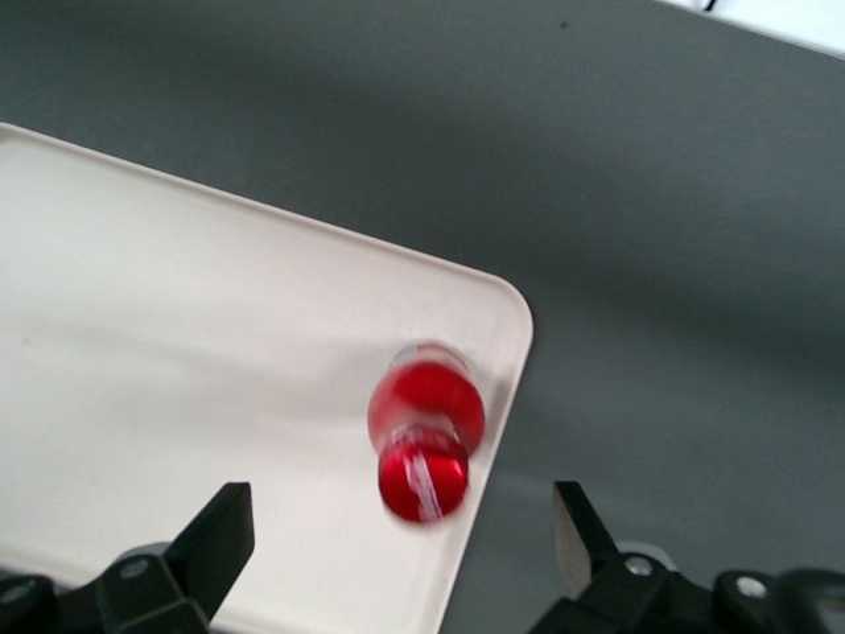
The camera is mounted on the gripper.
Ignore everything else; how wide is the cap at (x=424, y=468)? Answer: 1.2 inches
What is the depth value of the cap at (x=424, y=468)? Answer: 6.6 inches
